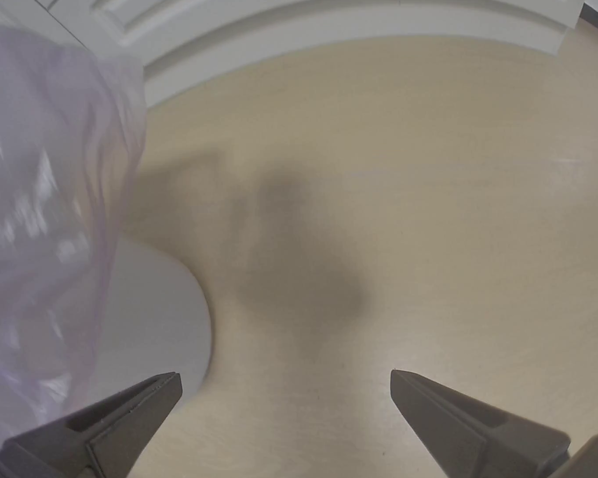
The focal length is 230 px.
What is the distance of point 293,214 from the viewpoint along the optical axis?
22.0 centimetres

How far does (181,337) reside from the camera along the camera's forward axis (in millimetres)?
157

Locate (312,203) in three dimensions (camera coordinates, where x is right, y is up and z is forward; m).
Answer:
(0.013, 0.035, 0.220)

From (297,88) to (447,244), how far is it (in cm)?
25.9

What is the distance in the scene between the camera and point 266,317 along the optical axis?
7.64 inches

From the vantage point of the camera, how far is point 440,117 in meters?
0.22

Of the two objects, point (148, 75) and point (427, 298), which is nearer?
point (427, 298)

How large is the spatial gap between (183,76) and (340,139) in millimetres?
306

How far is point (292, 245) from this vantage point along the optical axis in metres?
0.21

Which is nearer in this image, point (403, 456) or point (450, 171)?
point (403, 456)

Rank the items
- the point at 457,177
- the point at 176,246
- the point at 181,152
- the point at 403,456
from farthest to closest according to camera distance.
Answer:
1. the point at 181,152
2. the point at 176,246
3. the point at 457,177
4. the point at 403,456

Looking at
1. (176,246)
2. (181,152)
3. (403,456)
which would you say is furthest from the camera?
(181,152)

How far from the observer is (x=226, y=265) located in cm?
21.9

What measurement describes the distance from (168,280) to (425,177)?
0.814 ft

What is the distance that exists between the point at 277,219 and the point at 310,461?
8.97 inches

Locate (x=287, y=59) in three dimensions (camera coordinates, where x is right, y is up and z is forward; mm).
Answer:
(-13, 280, 306)

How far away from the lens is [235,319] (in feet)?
0.65

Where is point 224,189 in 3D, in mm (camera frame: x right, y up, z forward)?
(-84, 58, 249)

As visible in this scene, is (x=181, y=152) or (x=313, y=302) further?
(x=181, y=152)

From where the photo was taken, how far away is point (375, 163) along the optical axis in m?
0.22

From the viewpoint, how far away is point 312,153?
0.780 ft

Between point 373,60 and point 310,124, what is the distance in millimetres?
149

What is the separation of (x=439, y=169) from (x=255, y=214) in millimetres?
189
